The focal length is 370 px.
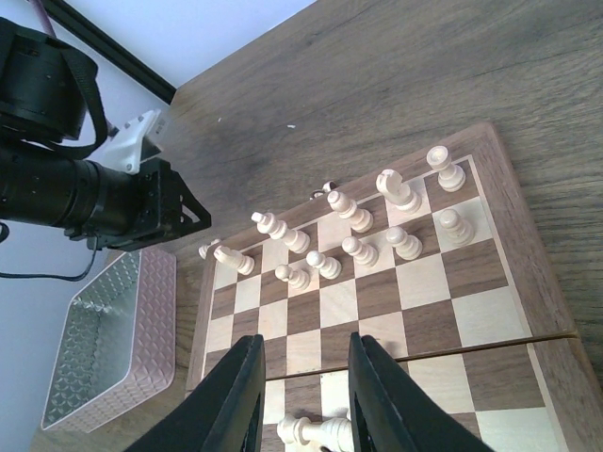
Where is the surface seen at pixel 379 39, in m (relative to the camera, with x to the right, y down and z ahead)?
(0.087, -0.205, 0.400)

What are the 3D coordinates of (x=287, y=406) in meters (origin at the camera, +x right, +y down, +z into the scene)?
(-0.008, 0.122, 0.247)

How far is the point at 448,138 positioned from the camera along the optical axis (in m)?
0.257

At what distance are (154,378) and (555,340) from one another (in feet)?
1.107

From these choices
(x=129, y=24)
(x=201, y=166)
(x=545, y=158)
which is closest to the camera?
(x=545, y=158)

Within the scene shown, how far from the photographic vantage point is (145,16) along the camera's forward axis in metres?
0.658

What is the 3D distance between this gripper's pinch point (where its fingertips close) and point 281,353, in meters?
0.185

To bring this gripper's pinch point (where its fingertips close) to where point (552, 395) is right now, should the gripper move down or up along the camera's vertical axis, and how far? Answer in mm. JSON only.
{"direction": "down", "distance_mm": 42}

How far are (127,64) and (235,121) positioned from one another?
378 mm

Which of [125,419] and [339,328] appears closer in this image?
[339,328]

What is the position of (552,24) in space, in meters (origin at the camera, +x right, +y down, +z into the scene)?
(0.189, -0.150, 0.272)

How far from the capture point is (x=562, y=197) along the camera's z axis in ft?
0.717

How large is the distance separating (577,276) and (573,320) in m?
0.038

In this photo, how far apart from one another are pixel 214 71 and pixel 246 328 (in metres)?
0.541

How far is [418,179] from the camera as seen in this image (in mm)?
259

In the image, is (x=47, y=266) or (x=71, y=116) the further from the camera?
(x=47, y=266)

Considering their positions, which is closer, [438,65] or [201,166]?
[438,65]

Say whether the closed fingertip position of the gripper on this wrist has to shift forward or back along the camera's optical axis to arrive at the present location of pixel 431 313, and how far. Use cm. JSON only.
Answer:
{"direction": "forward", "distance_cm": 11.8}

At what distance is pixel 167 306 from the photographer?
41.2 cm

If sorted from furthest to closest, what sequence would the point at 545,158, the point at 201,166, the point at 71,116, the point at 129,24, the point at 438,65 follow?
the point at 129,24, the point at 201,166, the point at 438,65, the point at 71,116, the point at 545,158

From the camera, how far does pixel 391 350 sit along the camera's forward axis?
21.9cm

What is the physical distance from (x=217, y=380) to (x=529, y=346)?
169 mm

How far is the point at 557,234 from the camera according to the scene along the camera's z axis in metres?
0.212

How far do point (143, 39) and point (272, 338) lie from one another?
0.681 metres

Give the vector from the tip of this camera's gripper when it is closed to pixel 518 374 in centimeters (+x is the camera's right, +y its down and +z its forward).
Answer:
(10.3, 3.7, 7.9)

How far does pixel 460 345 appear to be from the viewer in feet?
0.643

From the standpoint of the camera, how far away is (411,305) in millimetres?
223
